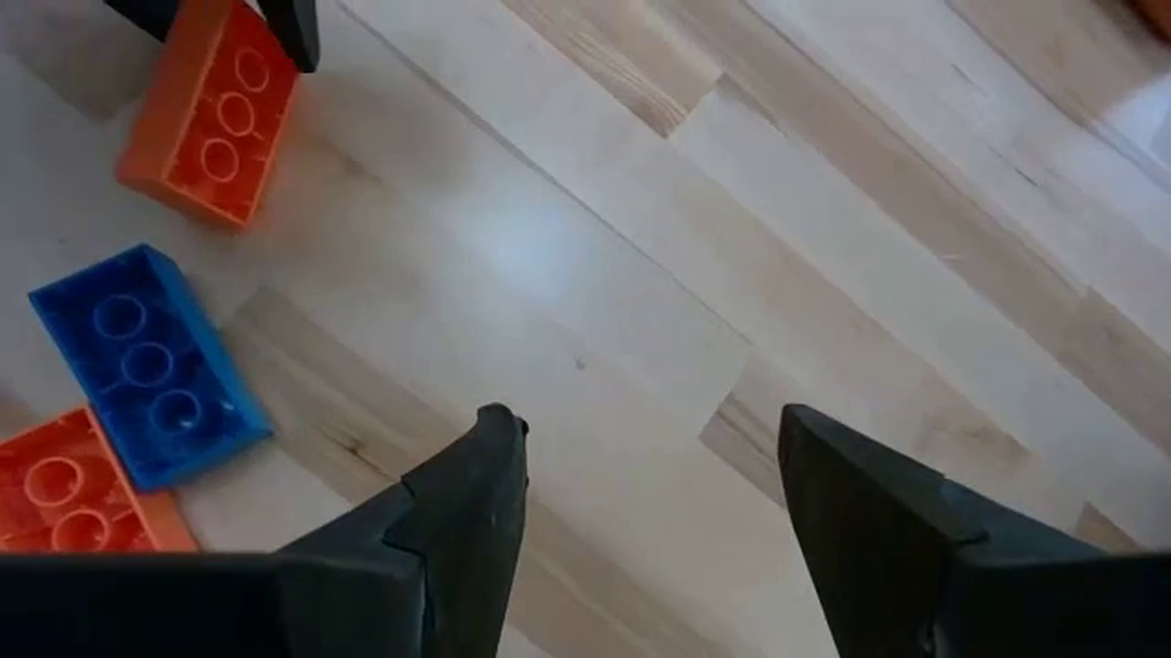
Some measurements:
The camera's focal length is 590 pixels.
1. How far into the scene is the blue block seen at (180, 413), counting from the camera?
[A] 171 millimetres
[B] 96 millimetres
A
2. Could you tell me how long the blue block seen at (180, 413) is in the real world?
[A] 23 millimetres
[B] 47 millimetres
[C] 66 millimetres
[D] 33 millimetres
C
